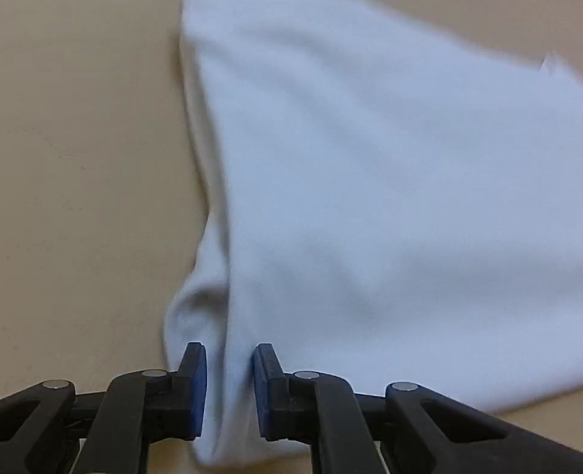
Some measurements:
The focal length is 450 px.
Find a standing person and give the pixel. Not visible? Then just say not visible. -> not visible
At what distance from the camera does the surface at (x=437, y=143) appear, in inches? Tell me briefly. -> It's about 9.2 in away.
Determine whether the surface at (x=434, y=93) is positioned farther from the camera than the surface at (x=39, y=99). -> Yes
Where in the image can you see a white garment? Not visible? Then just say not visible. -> (x=427, y=204)
